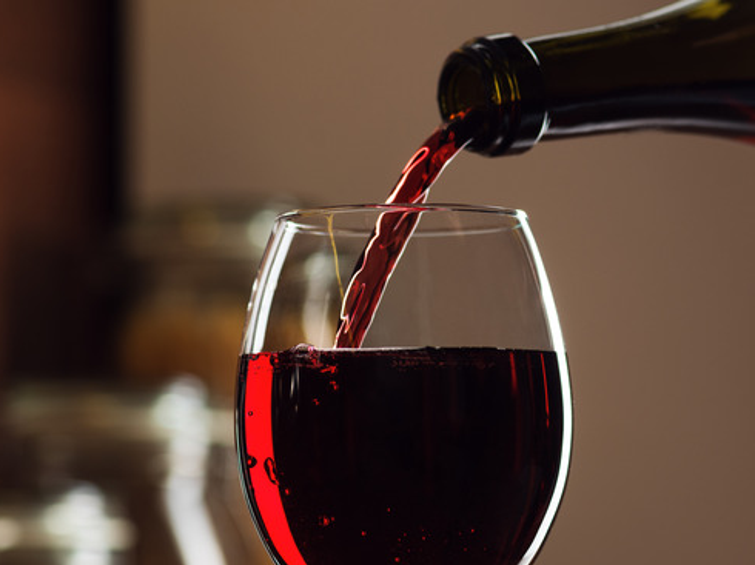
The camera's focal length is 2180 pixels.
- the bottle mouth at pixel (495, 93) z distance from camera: 0.52 m
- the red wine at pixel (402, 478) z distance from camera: 0.52 m
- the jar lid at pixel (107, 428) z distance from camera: 1.03 m
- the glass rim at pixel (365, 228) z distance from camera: 0.53 m
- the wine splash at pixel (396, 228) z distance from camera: 0.53 m
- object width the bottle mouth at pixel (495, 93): 0.03 m
